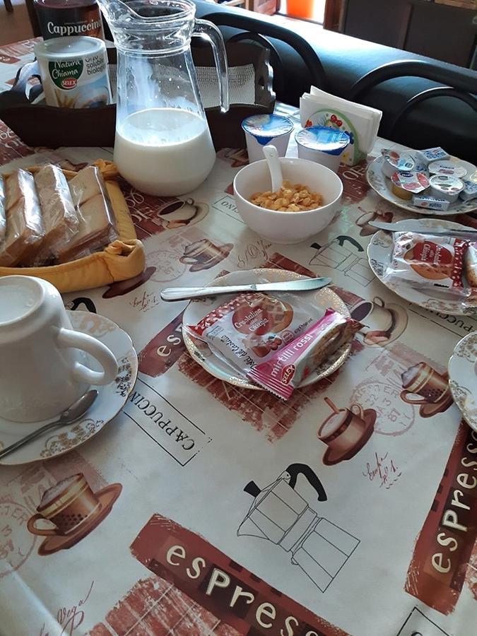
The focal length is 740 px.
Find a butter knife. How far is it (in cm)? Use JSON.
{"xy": [244, 289], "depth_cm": 85.1}
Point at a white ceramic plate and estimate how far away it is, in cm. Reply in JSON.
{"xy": [251, 278], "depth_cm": 88.2}
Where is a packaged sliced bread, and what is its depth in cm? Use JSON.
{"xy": [55, 212], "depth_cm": 89.3}
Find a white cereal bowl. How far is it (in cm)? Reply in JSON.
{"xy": [287, 220], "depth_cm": 90.4}
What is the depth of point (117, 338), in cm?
81.5
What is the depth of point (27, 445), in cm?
71.8
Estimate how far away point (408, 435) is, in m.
0.744
